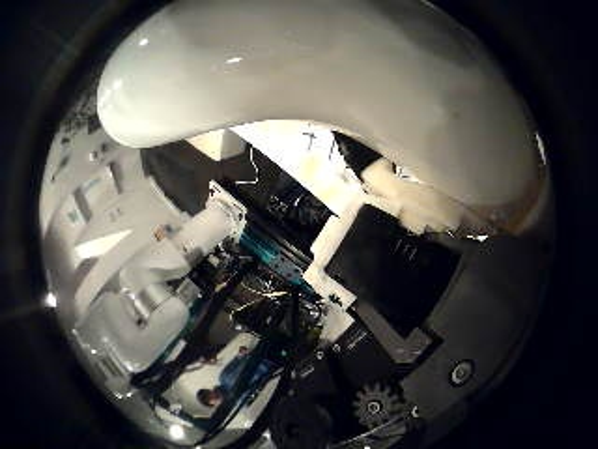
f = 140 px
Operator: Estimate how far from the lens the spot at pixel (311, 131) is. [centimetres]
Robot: 23.6 centimetres
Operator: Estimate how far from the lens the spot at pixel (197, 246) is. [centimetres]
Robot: 27.1 centimetres
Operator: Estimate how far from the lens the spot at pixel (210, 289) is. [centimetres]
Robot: 42.9 centimetres
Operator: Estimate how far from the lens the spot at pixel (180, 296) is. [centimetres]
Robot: 35.3 centimetres
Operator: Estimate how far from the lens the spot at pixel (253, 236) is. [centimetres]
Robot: 37.5 centimetres
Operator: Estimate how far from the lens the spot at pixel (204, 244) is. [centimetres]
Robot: 28.8 centimetres
